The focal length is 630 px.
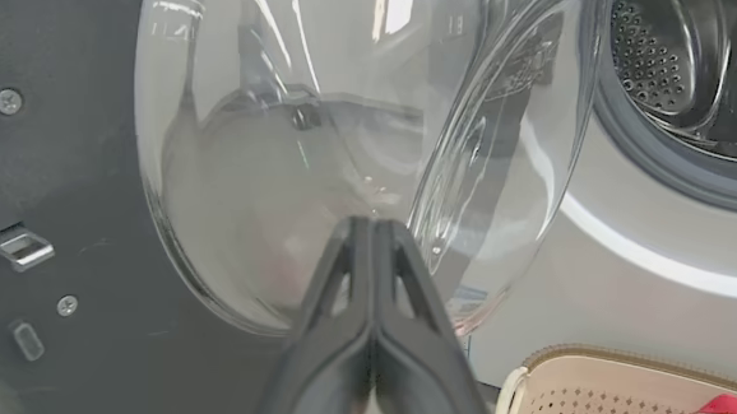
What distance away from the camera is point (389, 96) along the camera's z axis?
244 mm

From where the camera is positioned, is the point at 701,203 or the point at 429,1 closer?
the point at 429,1

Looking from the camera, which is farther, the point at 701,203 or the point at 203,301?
the point at 701,203

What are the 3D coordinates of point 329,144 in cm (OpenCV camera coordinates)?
(-1.4, -2.3, 23.6)

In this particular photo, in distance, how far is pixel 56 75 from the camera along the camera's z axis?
0.187 meters

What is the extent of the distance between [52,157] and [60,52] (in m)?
0.032

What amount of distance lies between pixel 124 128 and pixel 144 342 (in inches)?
3.42

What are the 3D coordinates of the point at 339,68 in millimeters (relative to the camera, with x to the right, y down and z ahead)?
(-10, -50, 228)

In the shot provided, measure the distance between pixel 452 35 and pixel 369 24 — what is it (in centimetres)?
4.3

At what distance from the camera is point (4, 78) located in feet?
0.576

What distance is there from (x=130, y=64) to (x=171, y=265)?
0.266ft

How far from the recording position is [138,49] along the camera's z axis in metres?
0.204

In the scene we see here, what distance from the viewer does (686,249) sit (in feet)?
1.848

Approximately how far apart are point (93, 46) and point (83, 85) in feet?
0.042

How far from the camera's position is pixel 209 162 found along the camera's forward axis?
0.231 meters

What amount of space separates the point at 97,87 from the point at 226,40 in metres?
0.044

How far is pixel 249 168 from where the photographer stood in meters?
0.235

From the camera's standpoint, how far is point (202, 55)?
212 millimetres

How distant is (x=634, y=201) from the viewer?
0.566 m

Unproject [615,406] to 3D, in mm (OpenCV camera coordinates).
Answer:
(237, 191, 619)
